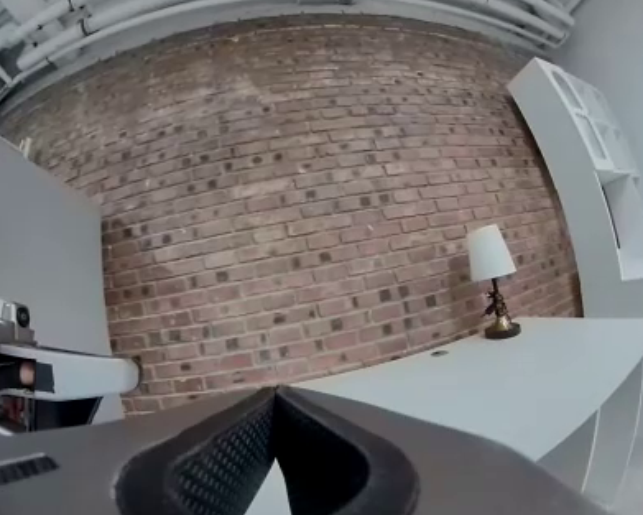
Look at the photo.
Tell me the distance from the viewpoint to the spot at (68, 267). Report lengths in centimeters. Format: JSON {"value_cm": 51.7}
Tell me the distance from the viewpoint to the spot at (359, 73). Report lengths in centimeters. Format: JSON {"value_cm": 111.0}
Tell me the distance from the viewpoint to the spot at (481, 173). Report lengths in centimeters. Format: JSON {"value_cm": 111.6}
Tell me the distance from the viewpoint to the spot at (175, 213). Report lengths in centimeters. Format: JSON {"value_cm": 84.0}
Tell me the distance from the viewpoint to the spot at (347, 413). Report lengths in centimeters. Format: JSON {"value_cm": 8.3}
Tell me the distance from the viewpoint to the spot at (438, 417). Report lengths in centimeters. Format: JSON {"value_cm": 46.6}
